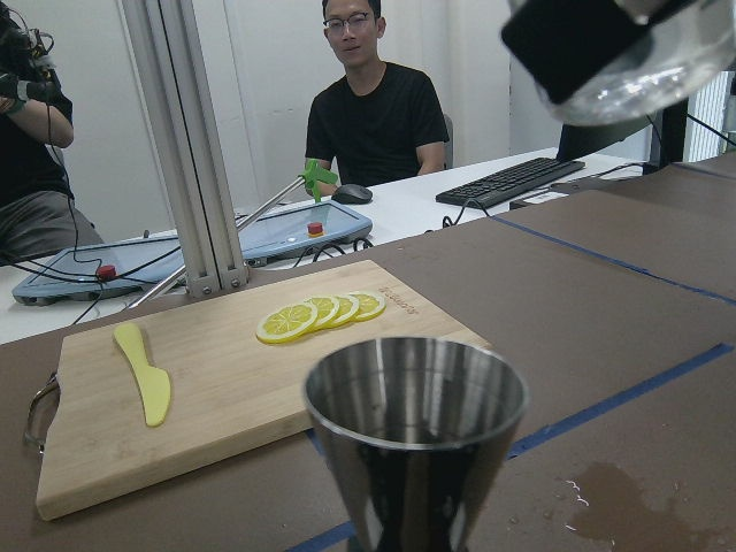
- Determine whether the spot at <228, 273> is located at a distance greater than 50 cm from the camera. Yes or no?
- yes
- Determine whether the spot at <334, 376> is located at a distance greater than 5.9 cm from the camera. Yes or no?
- yes
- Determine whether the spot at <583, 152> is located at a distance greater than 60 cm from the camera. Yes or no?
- yes
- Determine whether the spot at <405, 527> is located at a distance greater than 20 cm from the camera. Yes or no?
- no
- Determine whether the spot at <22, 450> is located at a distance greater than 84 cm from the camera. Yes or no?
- no
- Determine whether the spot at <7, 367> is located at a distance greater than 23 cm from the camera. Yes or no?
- yes
